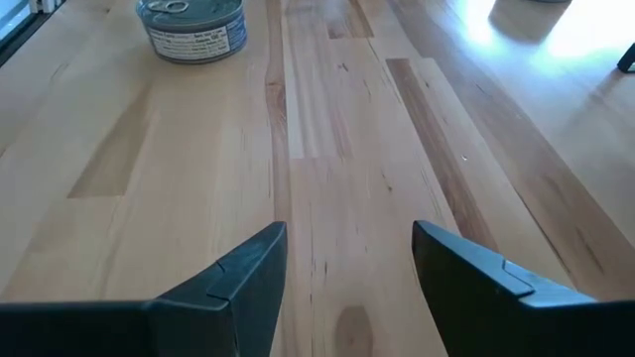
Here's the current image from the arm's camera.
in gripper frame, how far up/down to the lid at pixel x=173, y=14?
90 mm up

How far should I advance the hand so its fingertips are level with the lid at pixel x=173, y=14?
192 mm

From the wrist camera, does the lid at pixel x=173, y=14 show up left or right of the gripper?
Left

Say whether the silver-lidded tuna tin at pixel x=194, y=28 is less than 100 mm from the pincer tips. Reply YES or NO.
NO

